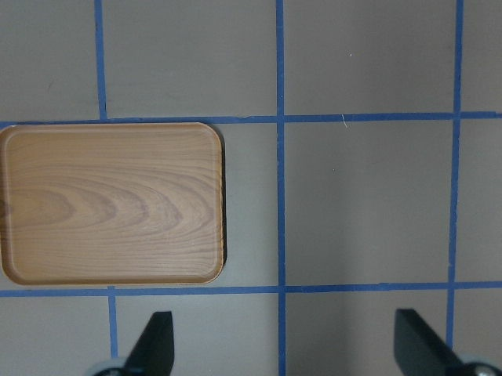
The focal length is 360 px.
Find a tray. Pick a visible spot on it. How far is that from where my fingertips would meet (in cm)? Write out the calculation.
Where the fingertips would meet: at (281, 319), depth: about 16.0 cm
Tray: at (110, 204), depth: about 50.7 cm
Forward = object depth - fingertip depth = 50.7 - 16.0 = 34.7 cm
Right of the fingertips: about -21.1 cm
Down from the fingertips: about -3.7 cm
Straight-line distance = sqrt(forward^2 + right^2 + down^2) = sqrt(34.7^2 + (-21.1)^2 + (-3.7)^2) = 40.8 cm
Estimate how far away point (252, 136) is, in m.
0.502
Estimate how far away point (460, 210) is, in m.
0.511
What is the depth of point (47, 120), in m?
0.499
